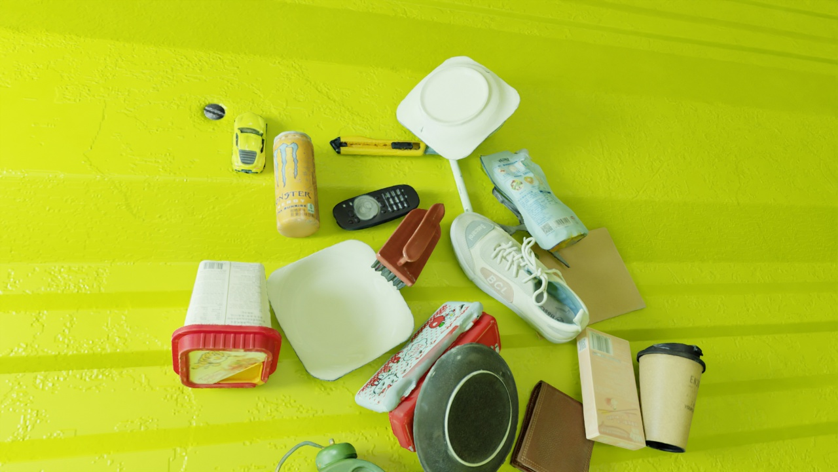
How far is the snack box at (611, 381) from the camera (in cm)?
84.0
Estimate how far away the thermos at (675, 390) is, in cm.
84.6
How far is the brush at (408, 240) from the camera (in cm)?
83.1
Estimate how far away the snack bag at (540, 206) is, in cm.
95.5
